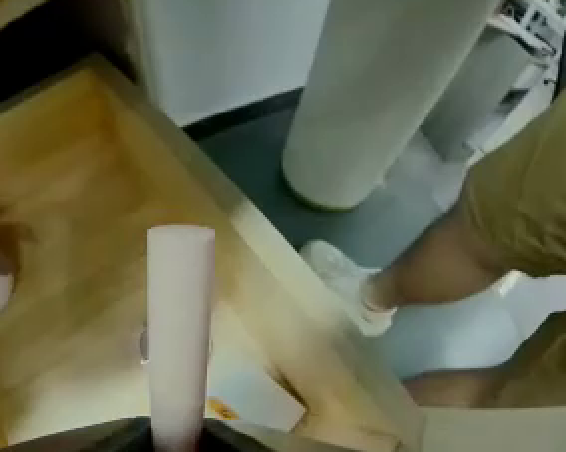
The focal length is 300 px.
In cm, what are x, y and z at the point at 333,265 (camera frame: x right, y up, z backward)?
(13.1, -9.9, -79.8)

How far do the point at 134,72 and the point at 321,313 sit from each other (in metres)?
0.184

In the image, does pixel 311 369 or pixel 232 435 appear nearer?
pixel 232 435

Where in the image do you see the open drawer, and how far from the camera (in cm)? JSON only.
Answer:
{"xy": [62, 265], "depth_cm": 18.0}

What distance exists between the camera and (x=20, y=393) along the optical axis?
131 mm

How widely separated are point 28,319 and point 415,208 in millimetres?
1132

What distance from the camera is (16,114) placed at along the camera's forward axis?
135mm

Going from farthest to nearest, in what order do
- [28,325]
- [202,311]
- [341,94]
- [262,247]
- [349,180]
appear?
[349,180] > [341,94] > [28,325] > [262,247] > [202,311]

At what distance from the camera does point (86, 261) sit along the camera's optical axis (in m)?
0.187

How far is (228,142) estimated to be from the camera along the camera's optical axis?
0.944 meters

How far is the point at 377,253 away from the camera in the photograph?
93.8cm

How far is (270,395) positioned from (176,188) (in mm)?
143

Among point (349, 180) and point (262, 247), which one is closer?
point (262, 247)

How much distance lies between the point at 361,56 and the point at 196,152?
0.532 metres

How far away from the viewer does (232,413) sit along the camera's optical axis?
166 mm

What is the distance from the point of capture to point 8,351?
0.139m

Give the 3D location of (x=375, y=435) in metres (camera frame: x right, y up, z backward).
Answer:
(0.049, -0.092, -0.124)

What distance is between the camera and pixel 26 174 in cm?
16.7
